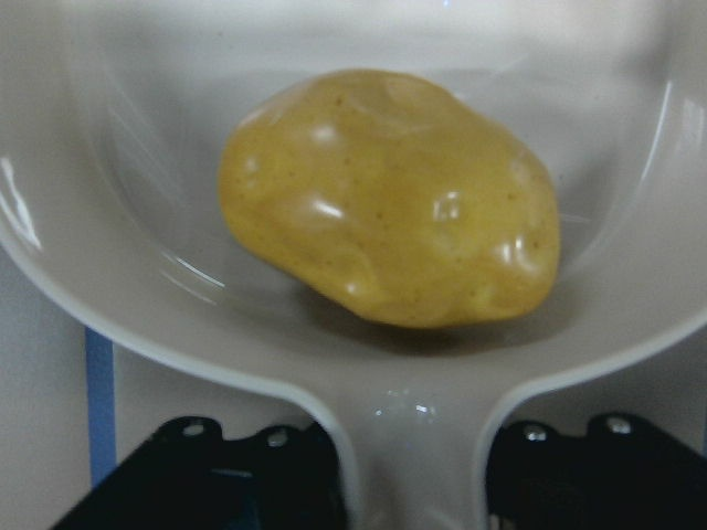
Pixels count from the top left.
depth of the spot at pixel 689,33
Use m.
0.177 m
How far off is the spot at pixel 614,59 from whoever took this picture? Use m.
0.188 m
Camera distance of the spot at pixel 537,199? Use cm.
13.7 cm
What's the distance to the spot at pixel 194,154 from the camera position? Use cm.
18.0 cm
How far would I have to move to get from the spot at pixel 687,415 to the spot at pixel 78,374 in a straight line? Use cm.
23.2 cm
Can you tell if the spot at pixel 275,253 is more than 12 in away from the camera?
nope
